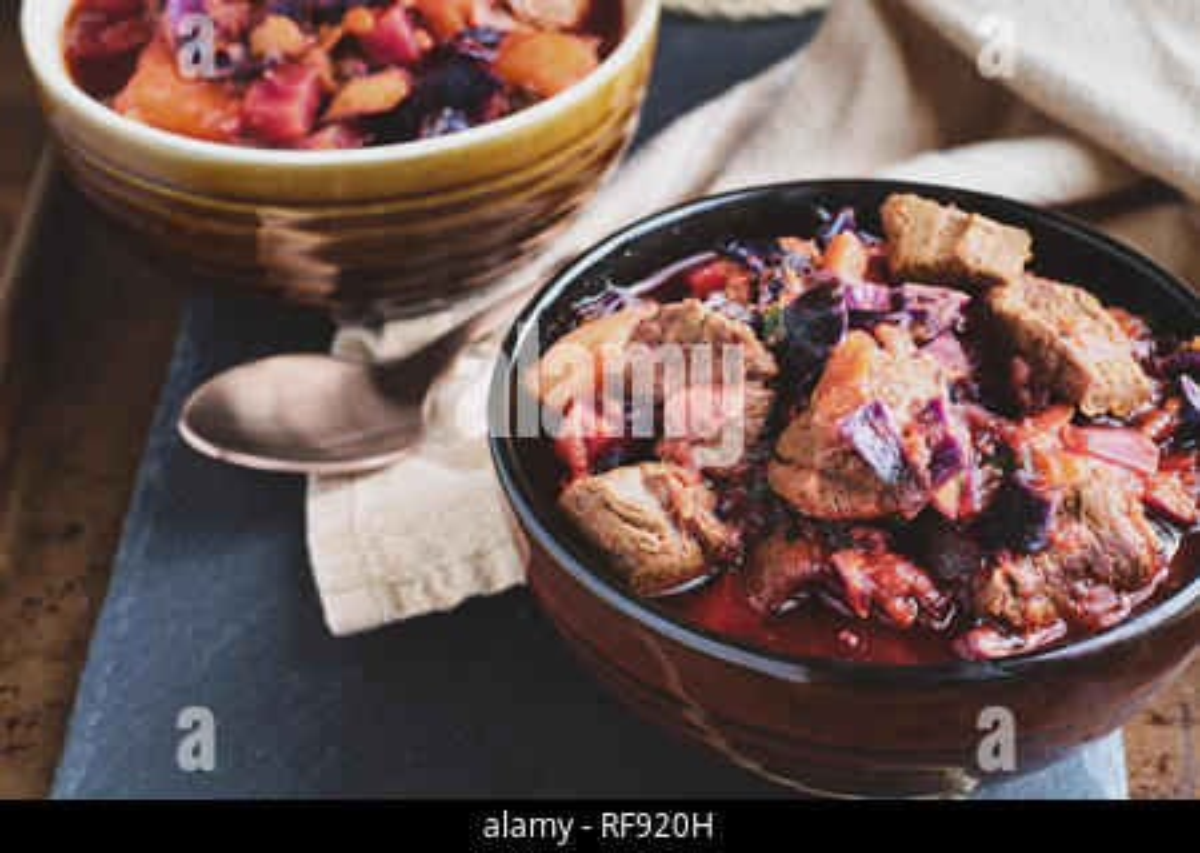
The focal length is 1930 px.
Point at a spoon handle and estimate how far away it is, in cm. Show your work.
Pixel: (446, 347)
Edge pixels: (382, 390), (537, 286)
Size in the image = sqrt((537 - 382)^2 + (390 - 286)^2) = 187 px
Physical size ≈ 4.6 cm
Distance from the camera = focal length * physical size / size in the image = 1930 * 4.6 / 187 = 47.5 cm
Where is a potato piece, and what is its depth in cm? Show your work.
Pixel: (585, 358)
Edge pixels: (534, 395), (654, 305)
Size in the image = sqrt((654 - 534)^2 + (395 - 305)^2) = 150 px
Physical size ≈ 3.1 cm
Distance from the camera = focal length * physical size / size in the image = 1930 * 3.1 / 150 = 39.9 cm
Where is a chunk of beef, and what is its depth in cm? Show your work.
Pixel: (1078, 558)
Edge pixels: (1001, 622), (1140, 505)
Size in the image = sqrt((1140 - 1001)^2 + (622 - 505)^2) = 182 px
Physical size ≈ 3.4 cm
Distance from the camera = focal length * physical size / size in the image = 1930 * 3.4 / 182 = 36.1 cm
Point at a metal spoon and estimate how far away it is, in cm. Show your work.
Pixel: (326, 406)
Edge pixels: (188, 441), (524, 299)
Size in the image = sqrt((524 - 188)^2 + (441 - 299)^2) = 365 px
Physical size ≈ 8.9 cm
Distance from the camera = focal length * physical size / size in the image = 1930 * 8.9 / 365 = 47.1 cm
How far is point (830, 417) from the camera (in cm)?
36.5
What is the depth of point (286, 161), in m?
0.436
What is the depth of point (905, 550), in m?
0.367
